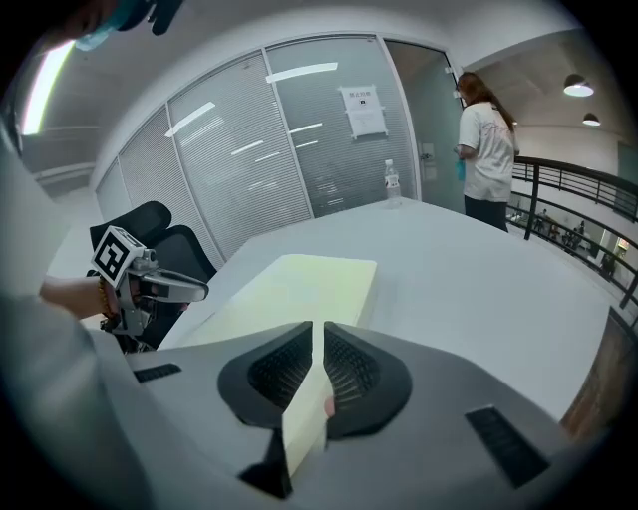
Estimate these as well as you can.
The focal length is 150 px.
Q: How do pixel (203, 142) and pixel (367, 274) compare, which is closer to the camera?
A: pixel (367, 274)
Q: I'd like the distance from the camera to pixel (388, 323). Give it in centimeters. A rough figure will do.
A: 21
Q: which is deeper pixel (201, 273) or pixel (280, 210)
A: pixel (280, 210)
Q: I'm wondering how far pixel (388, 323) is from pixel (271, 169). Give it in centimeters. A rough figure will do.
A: 139
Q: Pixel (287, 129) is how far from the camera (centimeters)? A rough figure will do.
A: 105
